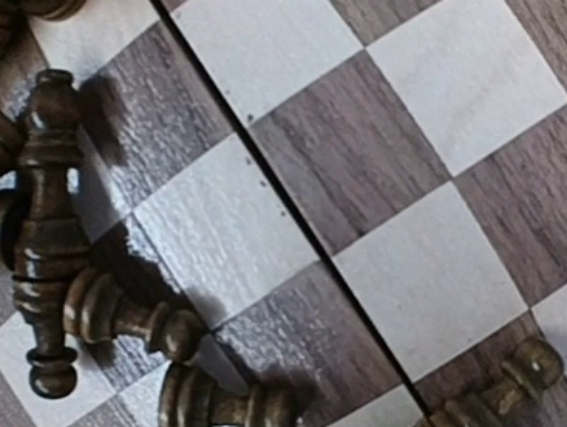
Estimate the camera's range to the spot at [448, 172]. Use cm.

roughly 9.7 cm

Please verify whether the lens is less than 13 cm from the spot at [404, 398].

yep

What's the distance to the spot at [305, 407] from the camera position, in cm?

roughly 10.5 cm

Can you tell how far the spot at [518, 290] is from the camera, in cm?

roughly 9.6 cm

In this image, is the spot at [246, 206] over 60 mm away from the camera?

yep

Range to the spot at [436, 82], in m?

roughly 0.097 m

